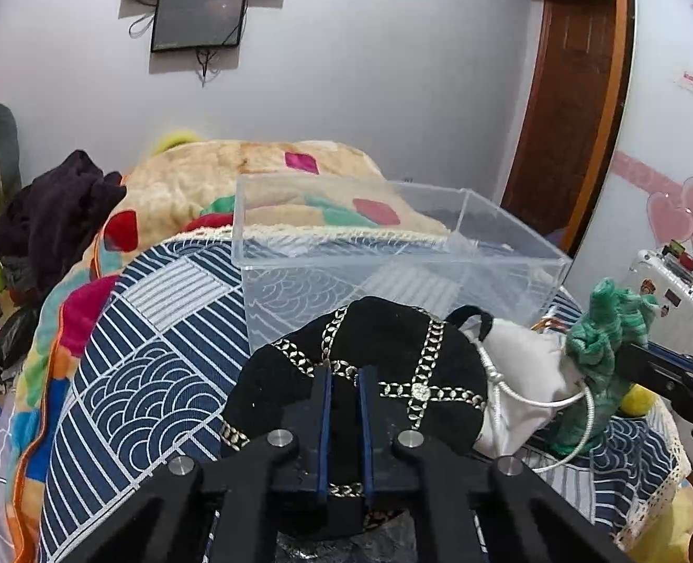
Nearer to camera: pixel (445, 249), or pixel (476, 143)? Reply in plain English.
The nearer one is pixel (445, 249).
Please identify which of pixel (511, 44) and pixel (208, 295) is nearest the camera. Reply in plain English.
Pixel (208, 295) is the nearer one.
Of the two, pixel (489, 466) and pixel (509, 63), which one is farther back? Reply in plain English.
Pixel (509, 63) is farther.
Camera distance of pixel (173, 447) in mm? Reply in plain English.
Roughly 131 mm from the viewpoint.
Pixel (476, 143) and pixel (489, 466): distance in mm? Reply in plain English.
Best guess: 2262 mm.
